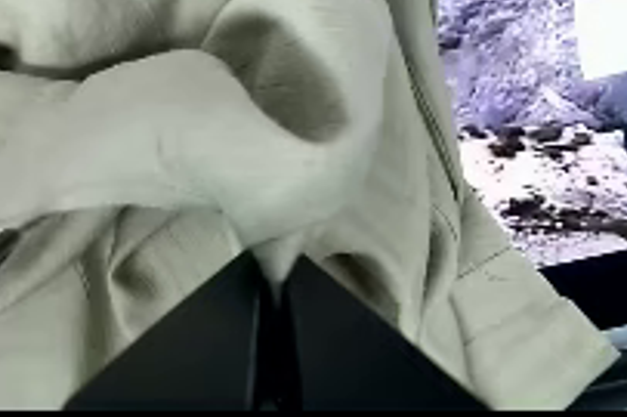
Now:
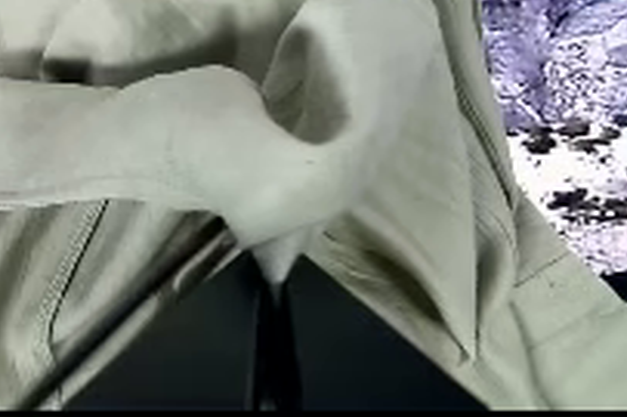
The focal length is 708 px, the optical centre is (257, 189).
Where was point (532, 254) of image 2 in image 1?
[474, 248]
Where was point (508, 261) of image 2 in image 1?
[451, 254]
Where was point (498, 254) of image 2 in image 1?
[442, 248]
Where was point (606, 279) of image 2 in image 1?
[544, 272]
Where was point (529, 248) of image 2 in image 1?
[472, 241]
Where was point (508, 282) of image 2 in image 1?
[449, 276]
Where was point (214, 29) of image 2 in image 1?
[156, 2]
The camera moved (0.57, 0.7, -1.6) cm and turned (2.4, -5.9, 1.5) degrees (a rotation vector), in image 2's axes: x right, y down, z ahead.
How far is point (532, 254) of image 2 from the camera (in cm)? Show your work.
In image 1: (474, 248)
Lens distortion: small
With the camera's turn undone = (474, 248) rotated by (-2.4, 5.9, -1.5) degrees = (560, 274)
Shift in x = 560 - 532 = 28 px
Pixels from centre = 560 - 257 = 303 px
Depth = (focal length · move right - pixels from centre · move ahead) / shift = (708 · 0.57 - 303 · (-1.6)) / 28 = (403.56 - (-484.8)) / 28 = 888.36 / 28 = 31.7 cm
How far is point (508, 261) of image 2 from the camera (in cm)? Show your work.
In image 1: (451, 254)
Lens distortion: small
With the camera's turn undone = (451, 254) rotated by (-2.4, 5.9, -1.5) degrees = (535, 281)
Shift in x = 535 - 508 = 27 px
Pixels from centre = 535 - 257 = 278 px
Depth = (focal length · move right - pixels from centre · move ahead) / shift = (708 · 0.57 - 278 · (-1.6)) / 27 = (403.56 - (-444.8)) / 27 = 848.36 / 27 = 31.4 cm
